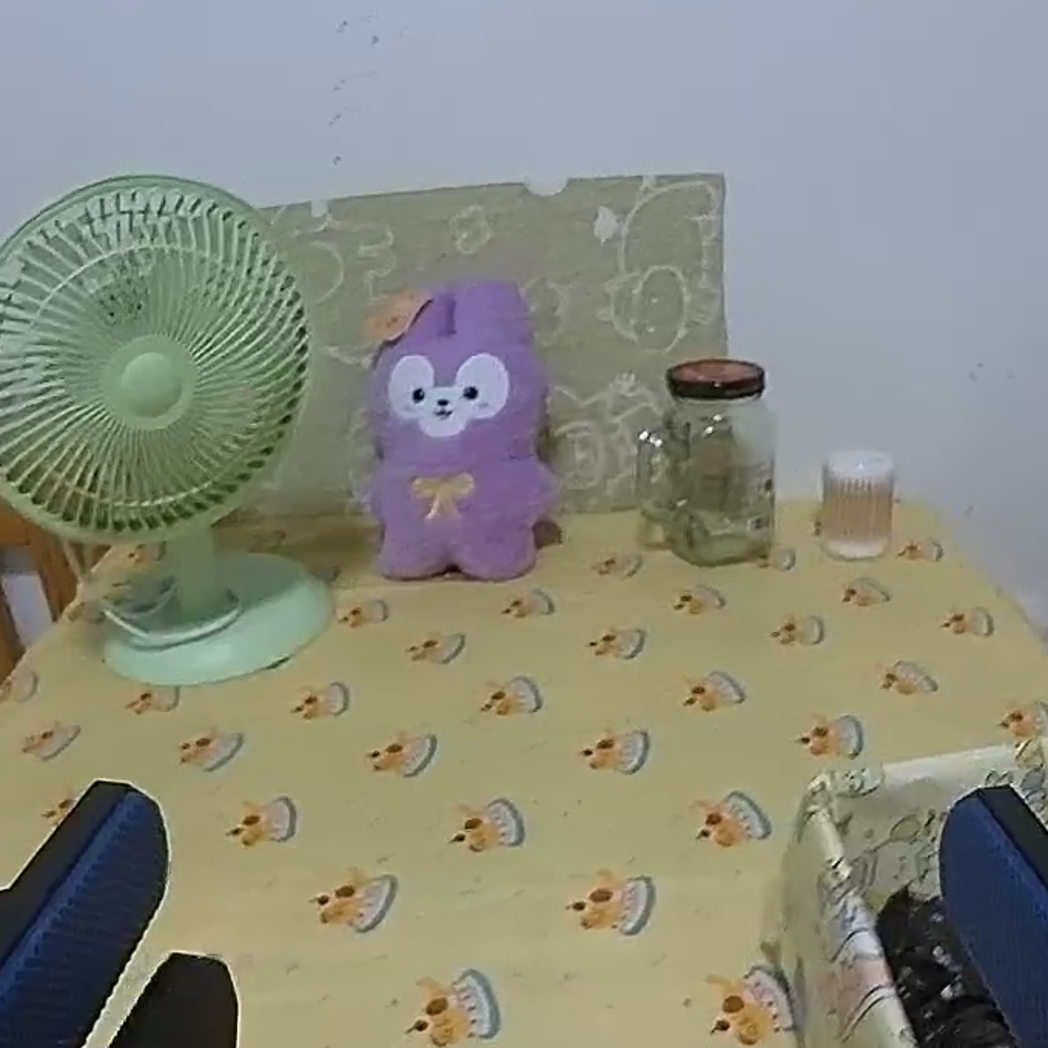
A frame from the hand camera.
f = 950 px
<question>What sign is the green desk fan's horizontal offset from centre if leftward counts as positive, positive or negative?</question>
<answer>Positive.</answer>
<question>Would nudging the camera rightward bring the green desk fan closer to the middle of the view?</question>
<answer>No.</answer>
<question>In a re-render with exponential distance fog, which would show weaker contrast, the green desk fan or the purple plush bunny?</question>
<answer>The purple plush bunny.</answer>
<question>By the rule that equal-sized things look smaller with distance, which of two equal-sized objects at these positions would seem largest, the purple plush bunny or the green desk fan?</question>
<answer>The green desk fan.</answer>
